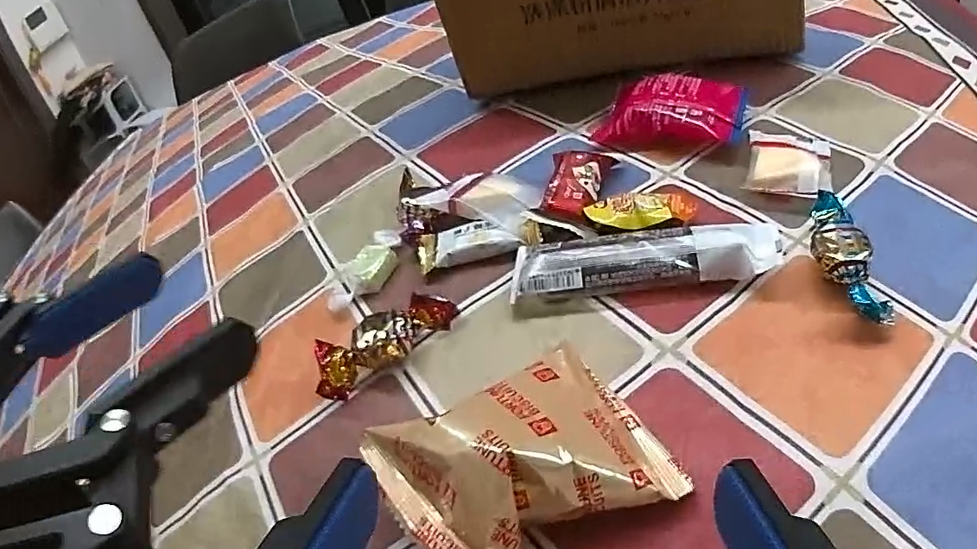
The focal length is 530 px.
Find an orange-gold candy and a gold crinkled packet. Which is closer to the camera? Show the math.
Orange-gold candy: pixel (387, 335), depth ≈ 19.6 cm
Gold crinkled packet: pixel (545, 444), depth ≈ 13.0 cm
Compare the depths: 13.0 < 19.6
Closer: gold crinkled packet
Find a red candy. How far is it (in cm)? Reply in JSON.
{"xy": [660, 110], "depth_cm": 24.6}
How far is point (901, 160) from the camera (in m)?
0.211
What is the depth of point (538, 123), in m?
0.305
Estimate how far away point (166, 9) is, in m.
1.350
